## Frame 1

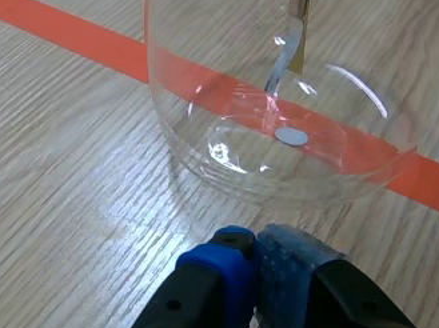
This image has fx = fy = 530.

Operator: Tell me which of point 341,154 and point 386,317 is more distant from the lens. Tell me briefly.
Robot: Point 341,154 is deeper.
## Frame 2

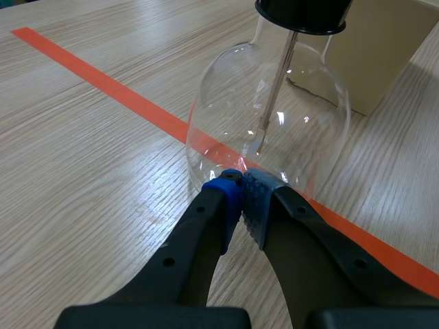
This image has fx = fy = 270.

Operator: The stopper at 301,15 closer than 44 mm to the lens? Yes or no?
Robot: No.
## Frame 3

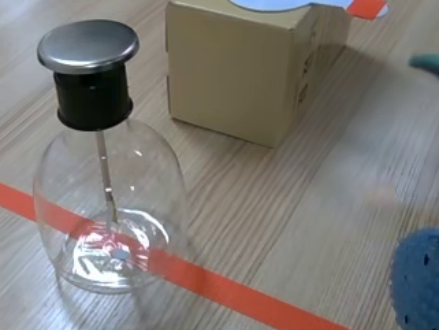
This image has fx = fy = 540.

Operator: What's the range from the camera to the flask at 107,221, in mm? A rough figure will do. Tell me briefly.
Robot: Roughly 299 mm.
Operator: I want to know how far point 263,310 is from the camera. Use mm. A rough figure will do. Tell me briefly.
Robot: That's 327 mm.
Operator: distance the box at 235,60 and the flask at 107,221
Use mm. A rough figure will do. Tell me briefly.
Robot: roughly 170 mm
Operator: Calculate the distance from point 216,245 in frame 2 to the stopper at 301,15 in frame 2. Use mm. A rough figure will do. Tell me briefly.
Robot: About 93 mm apart.
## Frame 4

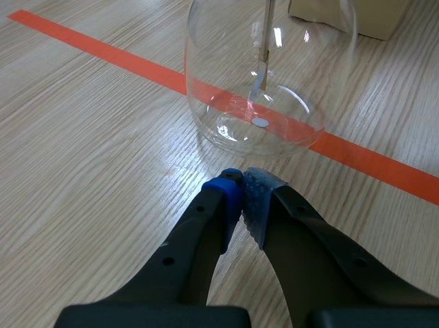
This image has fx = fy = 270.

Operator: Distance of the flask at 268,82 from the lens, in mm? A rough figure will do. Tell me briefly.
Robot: The depth is 216 mm.
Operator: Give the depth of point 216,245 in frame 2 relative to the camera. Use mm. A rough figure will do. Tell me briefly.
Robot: Somewhere near 99 mm.
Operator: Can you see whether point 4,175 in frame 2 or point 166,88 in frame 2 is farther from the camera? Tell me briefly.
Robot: I think point 166,88 in frame 2.
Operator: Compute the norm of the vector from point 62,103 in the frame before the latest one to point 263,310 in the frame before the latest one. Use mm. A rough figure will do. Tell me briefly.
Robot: 170 mm
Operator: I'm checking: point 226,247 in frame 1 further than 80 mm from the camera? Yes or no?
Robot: Yes.
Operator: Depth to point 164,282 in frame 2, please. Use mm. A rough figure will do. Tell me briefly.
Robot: Somewhere near 61 mm.
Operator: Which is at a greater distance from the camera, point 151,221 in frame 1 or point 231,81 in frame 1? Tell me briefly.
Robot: I'd go with point 231,81 in frame 1.
